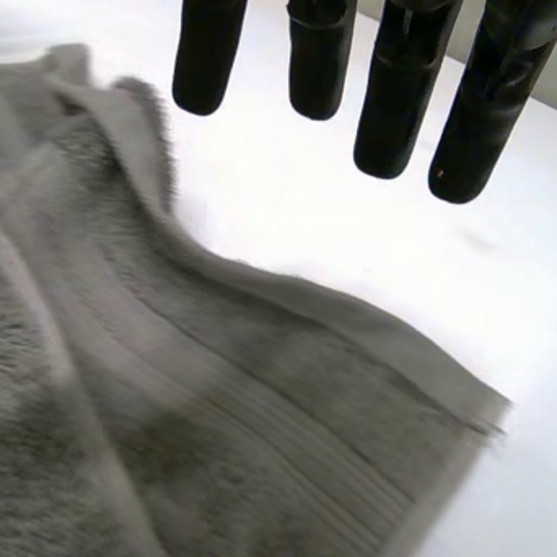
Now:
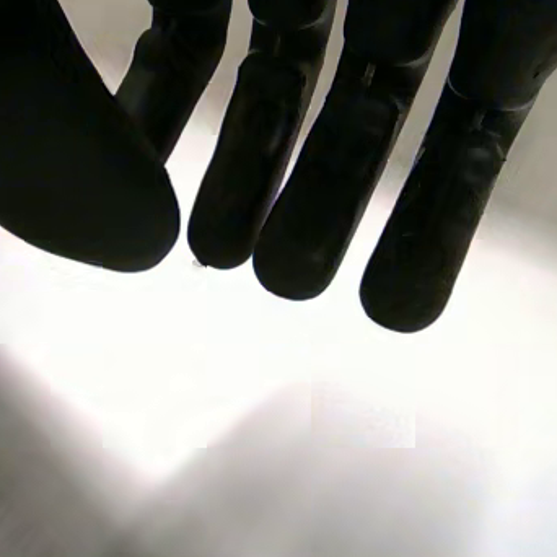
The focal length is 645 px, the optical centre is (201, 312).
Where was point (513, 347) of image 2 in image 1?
out of view
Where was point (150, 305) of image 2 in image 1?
[346, 178]
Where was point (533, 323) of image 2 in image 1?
out of view
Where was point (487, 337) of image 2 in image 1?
out of view
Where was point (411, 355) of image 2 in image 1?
out of view
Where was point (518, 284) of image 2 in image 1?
out of view
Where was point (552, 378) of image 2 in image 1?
out of view
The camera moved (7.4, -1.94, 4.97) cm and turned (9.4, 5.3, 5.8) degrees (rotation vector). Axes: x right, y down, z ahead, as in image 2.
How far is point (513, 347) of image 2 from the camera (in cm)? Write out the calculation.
Same point in image 1: out of view, so can't triangulate
Depth ≈ 41.6 cm
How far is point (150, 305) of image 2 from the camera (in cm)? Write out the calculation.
Same point in image 1: (346, 178)
Lens distortion: small
Without the rotation = (346, 178) rotated by (-9.4, -5.3, -5.8) degrees = (274, 276)
Shift in x = 274 - 150 = 124 px
Pixels from centre = 274 - 201 = 73 px
Depth = (focal length × move right - pixels from centre × move ahead) / shift = (645 × 7.4 - 73 × 4.97) / 124 = (4773 - 362.81) / 124 = 4410.19 / 124 = 35.6 cm
